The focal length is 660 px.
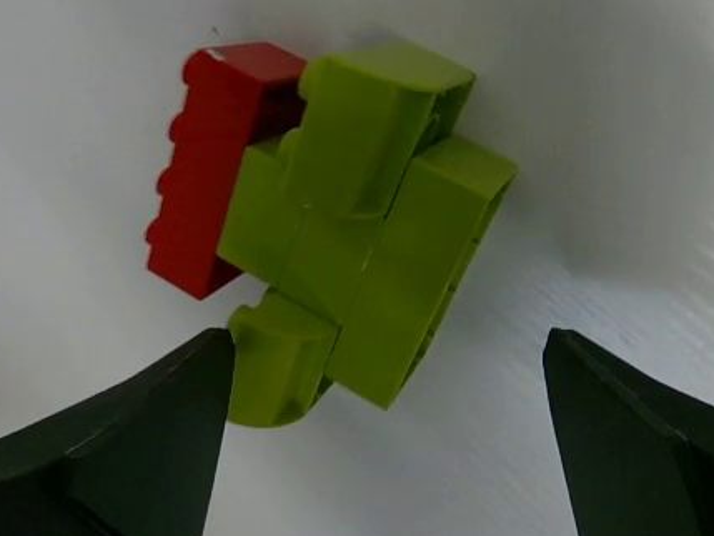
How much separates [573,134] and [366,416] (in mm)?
108

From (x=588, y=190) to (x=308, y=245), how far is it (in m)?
0.069

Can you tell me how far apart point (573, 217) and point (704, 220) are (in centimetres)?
3.0

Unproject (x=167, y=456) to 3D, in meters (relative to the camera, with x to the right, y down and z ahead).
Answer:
(-0.031, 0.031, 0.109)

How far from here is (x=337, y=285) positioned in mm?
157

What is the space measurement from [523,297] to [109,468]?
0.116 meters

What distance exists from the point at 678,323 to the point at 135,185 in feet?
0.540

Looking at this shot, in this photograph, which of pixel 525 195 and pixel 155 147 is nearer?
pixel 525 195

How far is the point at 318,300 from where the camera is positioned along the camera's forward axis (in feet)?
0.527

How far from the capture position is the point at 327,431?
21.7 centimetres

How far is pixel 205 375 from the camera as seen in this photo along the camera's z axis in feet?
0.430

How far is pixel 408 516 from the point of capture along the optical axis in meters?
0.216

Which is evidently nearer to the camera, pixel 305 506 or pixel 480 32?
pixel 480 32

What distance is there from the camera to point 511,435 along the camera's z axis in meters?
0.189

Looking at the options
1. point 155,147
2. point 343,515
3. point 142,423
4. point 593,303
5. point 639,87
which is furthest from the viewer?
point 343,515

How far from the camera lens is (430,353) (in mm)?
190

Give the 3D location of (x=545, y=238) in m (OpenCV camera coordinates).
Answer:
(0.048, -0.007, 0.165)

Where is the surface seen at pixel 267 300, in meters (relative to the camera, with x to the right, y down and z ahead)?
(-0.022, 0.008, 0.163)

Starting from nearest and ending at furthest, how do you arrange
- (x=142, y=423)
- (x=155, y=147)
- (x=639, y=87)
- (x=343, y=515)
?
(x=142, y=423), (x=639, y=87), (x=155, y=147), (x=343, y=515)

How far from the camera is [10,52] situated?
0.701 feet

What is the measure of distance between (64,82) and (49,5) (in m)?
0.023

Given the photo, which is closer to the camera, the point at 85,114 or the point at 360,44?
the point at 360,44

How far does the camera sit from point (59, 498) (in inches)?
2.96
